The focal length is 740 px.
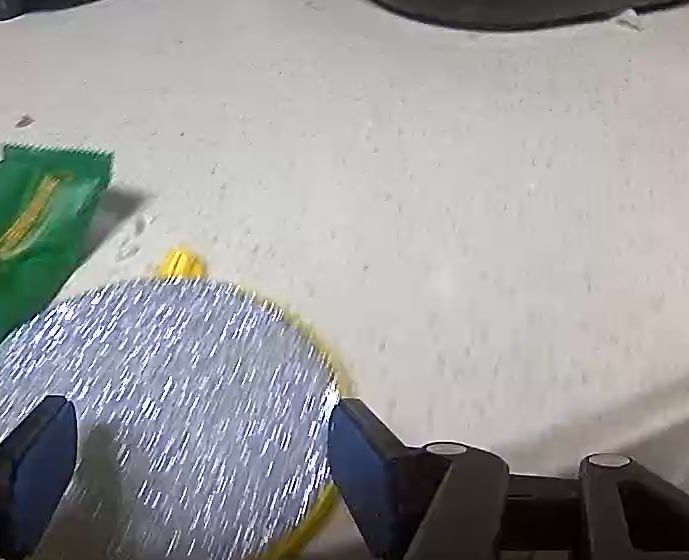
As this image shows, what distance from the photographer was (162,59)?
0.345 metres

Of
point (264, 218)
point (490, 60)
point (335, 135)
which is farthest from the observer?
point (490, 60)

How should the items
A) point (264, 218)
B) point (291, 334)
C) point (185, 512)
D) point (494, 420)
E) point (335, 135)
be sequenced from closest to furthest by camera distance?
point (185, 512), point (291, 334), point (494, 420), point (264, 218), point (335, 135)

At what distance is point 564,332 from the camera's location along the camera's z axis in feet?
0.708

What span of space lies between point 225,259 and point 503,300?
90mm

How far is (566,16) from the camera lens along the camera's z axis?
0.350m

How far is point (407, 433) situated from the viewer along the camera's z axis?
7.60 inches

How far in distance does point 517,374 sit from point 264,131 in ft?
0.487

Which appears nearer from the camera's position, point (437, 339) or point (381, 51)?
point (437, 339)

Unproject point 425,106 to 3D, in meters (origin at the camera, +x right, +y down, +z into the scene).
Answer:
(0.035, -0.071, 0.304)

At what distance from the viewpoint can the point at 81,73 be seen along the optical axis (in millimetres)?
341

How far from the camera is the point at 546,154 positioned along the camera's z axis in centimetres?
27.9

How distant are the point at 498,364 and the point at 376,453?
0.104 m

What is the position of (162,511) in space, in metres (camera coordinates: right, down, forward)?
(-0.035, 0.047, 0.143)

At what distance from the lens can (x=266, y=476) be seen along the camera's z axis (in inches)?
5.81

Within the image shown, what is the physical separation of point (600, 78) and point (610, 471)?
268 millimetres

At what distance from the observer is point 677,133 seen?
0.289m

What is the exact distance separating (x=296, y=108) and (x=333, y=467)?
206 mm

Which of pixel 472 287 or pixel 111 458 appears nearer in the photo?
pixel 111 458

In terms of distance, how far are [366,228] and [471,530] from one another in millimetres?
176

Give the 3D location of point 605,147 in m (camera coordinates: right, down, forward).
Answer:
(0.105, -0.050, 0.282)

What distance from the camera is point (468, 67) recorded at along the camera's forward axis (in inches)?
12.89

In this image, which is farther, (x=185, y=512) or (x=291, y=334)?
(x=291, y=334)
